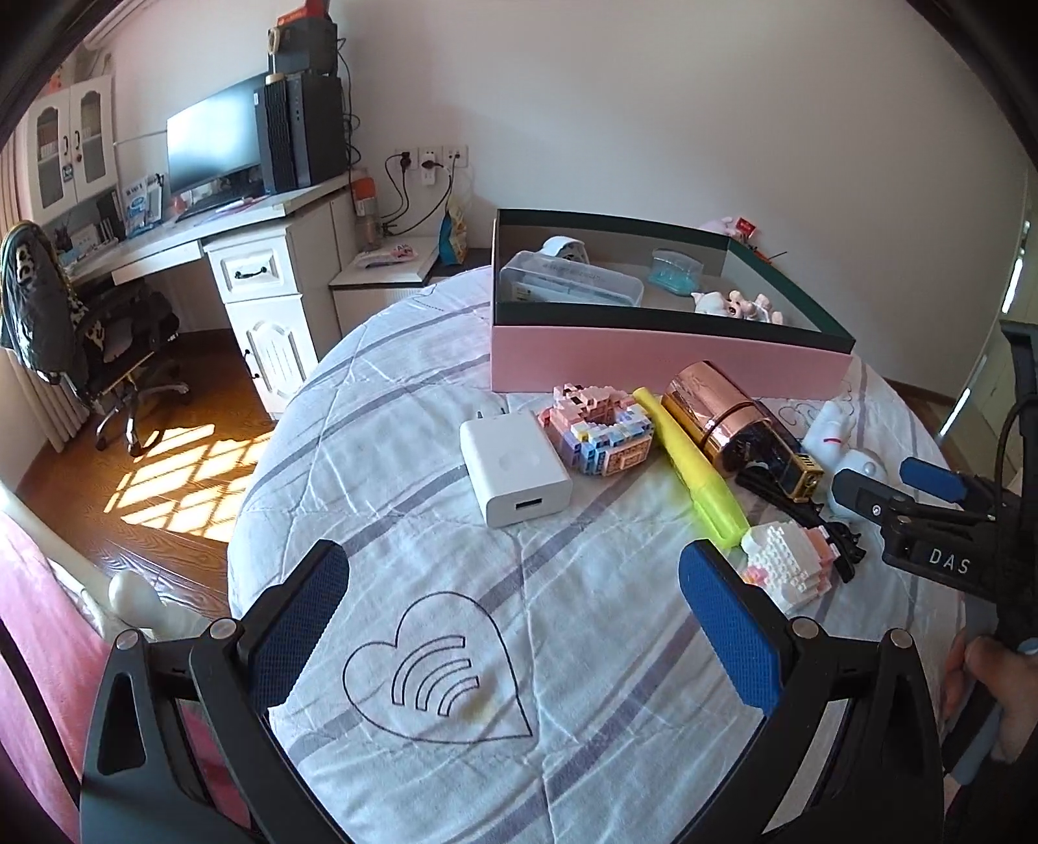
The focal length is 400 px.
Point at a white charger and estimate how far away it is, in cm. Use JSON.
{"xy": [517, 472], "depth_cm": 17.0}
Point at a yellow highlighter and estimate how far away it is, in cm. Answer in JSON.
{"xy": [715, 505], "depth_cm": 16.6}
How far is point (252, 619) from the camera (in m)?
0.066
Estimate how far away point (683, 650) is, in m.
0.128
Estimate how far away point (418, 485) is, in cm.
18.6
